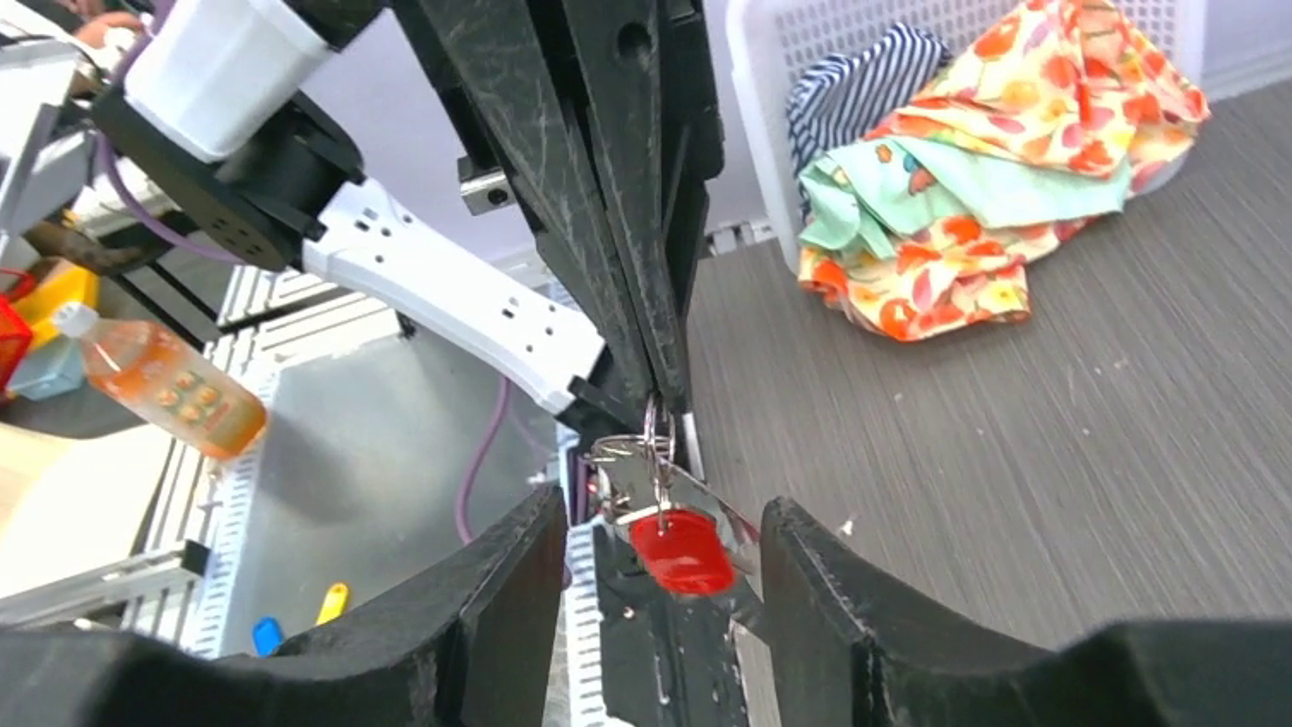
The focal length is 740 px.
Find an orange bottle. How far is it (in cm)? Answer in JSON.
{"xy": [146, 369], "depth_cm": 67.7}
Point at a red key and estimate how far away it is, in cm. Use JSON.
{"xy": [686, 558], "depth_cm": 19.2}
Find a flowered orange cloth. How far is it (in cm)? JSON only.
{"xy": [1059, 95], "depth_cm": 56.9}
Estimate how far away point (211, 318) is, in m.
1.641
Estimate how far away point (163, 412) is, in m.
0.700
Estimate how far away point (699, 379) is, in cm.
67.1
